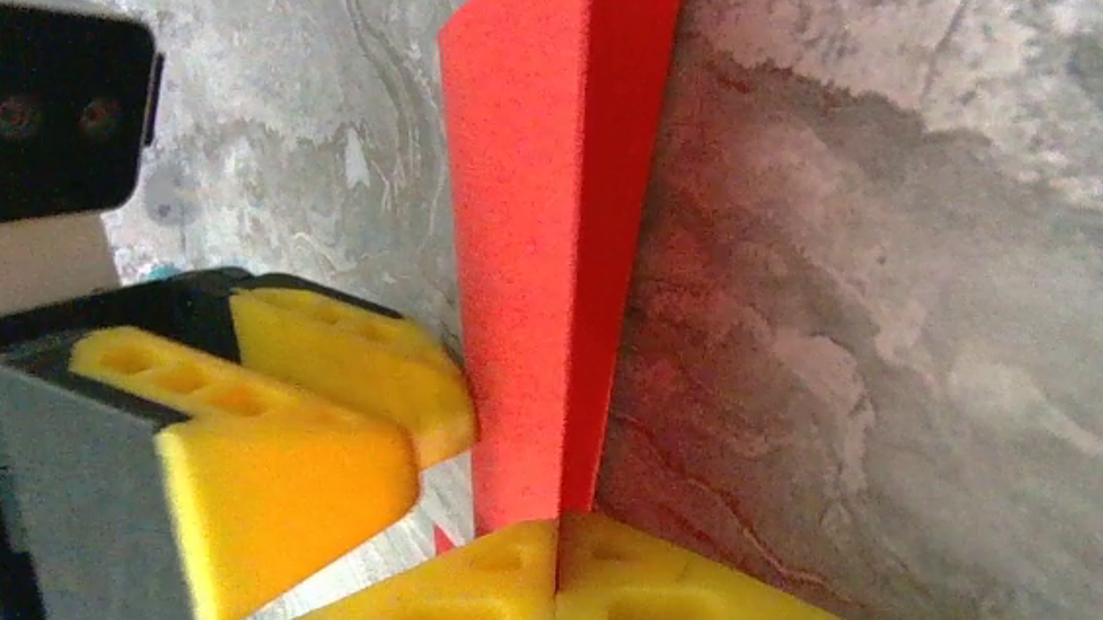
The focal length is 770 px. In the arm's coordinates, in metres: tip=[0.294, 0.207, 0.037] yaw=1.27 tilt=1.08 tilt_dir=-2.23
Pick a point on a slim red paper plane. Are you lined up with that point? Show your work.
Slim red paper plane: at (548, 239)
Spot straight below the gripper: (703, 509)
Error right in the image ≈ -0.023 m
Error up in the image ≈ 0.036 m
Image right, in the arm's axes = (cos(yaw), sin(yaw)) = (cos(1.27), sin(1.27)) = (0.296, 0.955)
Image up, in the arm's axes = (-sin(yaw), cos(yaw)) = (-0.955, 0.296)
Move = error right · image right + error up · image up = -0.023 · (0.296, 0.955) + 0.036 · (-0.955, 0.296) = (-0.041, -0.011) m
New position = tip + move = (0.294, 0.207) + (-0.041, -0.011) = (0.253, 0.196) m
Distance to move = √((-0.041)² + (-0.011)²) = 0.042 m
Lined up (within 0.02 m)? 0.042 ≥ 0.02, so no
